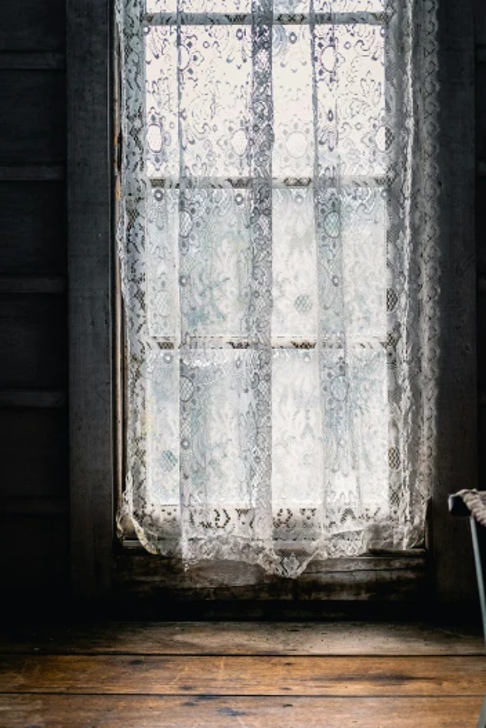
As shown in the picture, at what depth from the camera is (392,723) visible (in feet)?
7.35

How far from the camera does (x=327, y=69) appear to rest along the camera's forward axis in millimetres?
2611

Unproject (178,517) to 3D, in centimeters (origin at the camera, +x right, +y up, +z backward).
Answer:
(-19, -46, -282)

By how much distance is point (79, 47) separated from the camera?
2735 millimetres

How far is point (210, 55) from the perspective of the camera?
104 inches

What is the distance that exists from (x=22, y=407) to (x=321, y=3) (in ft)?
4.92

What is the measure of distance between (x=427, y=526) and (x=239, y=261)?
999mm

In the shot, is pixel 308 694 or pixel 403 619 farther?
pixel 403 619

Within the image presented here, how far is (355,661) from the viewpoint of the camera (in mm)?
2597

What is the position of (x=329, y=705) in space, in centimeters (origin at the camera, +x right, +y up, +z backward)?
(21, -84, -234)

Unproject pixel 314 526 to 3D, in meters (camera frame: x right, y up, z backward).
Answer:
(0.21, -0.48, -2.78)

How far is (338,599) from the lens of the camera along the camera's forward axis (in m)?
2.90

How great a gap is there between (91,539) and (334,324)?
100 centimetres

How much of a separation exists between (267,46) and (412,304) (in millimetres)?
860

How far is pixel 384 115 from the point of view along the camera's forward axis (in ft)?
8.72

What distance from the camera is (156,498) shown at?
284cm

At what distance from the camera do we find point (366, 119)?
8.67 ft

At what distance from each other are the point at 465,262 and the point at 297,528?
0.94 m

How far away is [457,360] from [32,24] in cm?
164
